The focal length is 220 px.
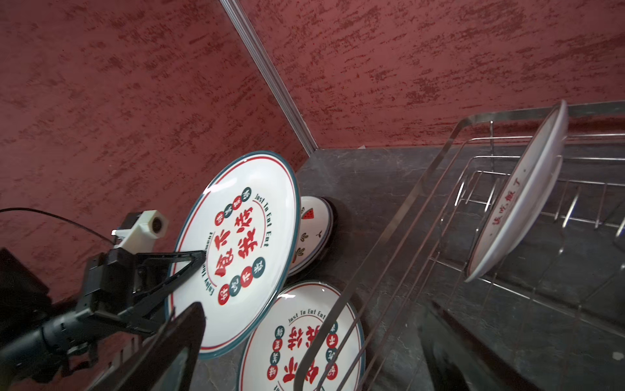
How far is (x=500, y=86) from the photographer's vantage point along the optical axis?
36.7 centimetres

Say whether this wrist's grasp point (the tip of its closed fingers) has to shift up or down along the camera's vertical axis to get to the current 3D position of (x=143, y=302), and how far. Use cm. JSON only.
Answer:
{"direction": "down", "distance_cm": 5.9}

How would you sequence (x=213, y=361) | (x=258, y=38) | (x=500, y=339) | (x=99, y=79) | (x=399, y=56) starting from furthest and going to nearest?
(x=258, y=38) > (x=99, y=79) > (x=399, y=56) > (x=213, y=361) > (x=500, y=339)

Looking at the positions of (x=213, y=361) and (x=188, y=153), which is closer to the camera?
(x=213, y=361)

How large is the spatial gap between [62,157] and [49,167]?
2.7 cm

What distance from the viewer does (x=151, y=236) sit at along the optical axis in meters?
0.306

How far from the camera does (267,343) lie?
35.3 centimetres

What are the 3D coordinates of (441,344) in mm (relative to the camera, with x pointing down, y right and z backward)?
(50, 46, -76)

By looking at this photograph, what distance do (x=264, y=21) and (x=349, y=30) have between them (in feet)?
0.880

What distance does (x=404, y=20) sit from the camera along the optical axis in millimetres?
389

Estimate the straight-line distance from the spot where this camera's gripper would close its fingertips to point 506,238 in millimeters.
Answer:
165

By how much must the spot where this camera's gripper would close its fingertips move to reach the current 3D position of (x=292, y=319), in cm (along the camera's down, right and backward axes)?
(15.0, -2.6, -26.8)

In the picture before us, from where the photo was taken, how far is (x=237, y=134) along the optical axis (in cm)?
67.7

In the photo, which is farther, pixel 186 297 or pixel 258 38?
pixel 258 38

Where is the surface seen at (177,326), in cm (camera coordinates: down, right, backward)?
(4.6, -4.8, -7.9)

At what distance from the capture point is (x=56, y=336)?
21.5 centimetres

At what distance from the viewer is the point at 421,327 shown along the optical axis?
93mm

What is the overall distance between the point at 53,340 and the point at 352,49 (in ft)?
2.025

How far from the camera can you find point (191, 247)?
28.0cm

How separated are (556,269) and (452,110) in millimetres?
307

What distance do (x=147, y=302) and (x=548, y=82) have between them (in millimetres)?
599

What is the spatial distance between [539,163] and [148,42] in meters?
0.724

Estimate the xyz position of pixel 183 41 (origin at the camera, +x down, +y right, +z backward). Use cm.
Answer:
(-35.7, -32.1, -56.2)

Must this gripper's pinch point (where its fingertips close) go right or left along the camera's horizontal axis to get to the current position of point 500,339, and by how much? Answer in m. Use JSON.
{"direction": "right", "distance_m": 0.202}

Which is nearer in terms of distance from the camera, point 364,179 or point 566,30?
point 566,30

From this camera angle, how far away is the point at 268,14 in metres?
0.571

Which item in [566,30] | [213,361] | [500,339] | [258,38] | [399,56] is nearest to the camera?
[500,339]
